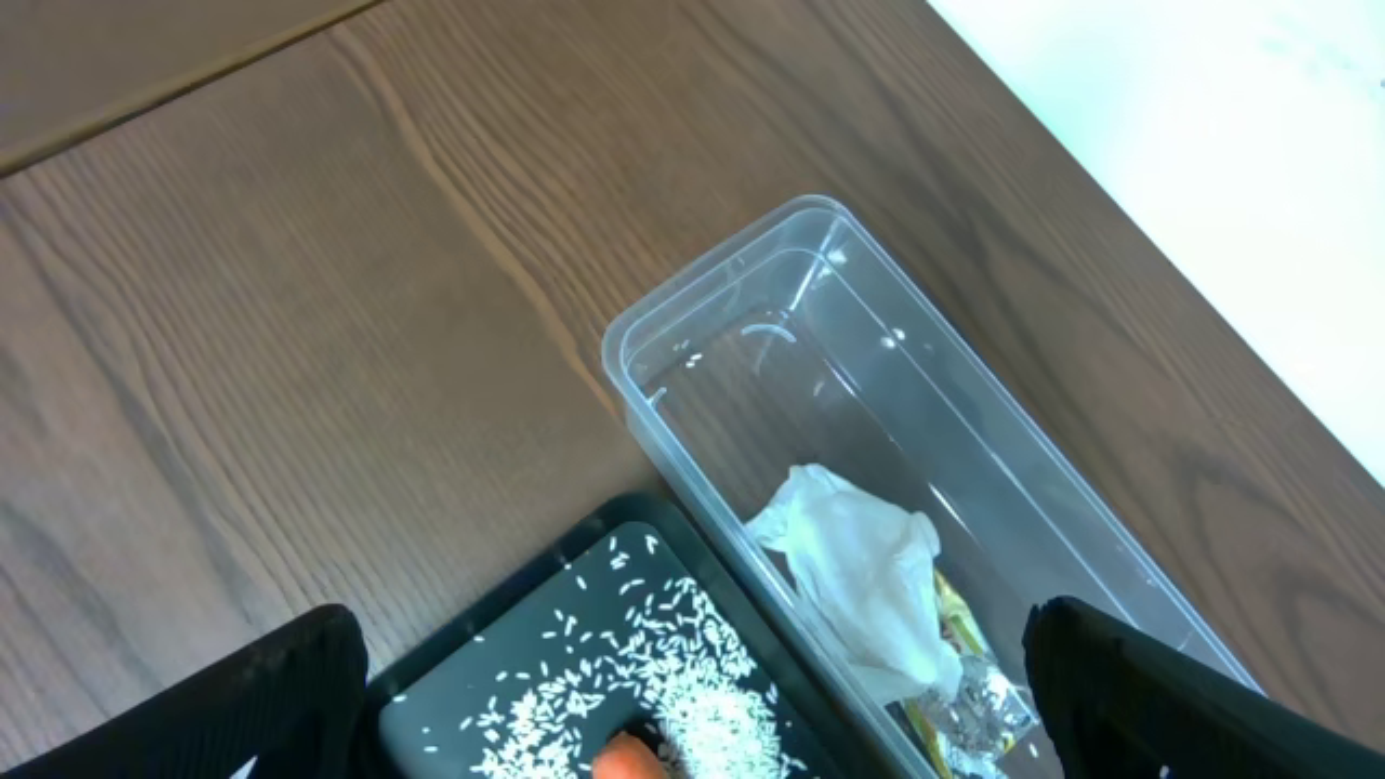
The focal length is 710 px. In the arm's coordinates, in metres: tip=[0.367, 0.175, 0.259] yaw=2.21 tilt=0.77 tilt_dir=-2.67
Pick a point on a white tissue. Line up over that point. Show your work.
White tissue: pixel (858, 544)
Spot straight below the gripper: (602, 612)
Gap right in the image ~ 0.127 m
Gap up in the image ~ 0.035 m
Image right, in the arm's axes = (cos(yaw), sin(yaw)) = (cos(2.21), sin(2.21)) = (-0.597, 0.803)
Image up, in the arm's axes = (-sin(yaw), cos(yaw)) = (-0.803, -0.597)
Move = gap right * image right + gap up * image up = 0.127 * (-0.597, 0.803) + 0.035 * (-0.803, -0.597) = (-0.104, 0.081) m
New position = tip + move = (0.367, 0.175) + (-0.104, 0.081) = (0.263, 0.256) m
Distance to move = sqrt((-0.104)**2 + 0.081**2) = 0.132 m
Already lined up (within 0.02 m)? 0.132 >= 0.02, so no
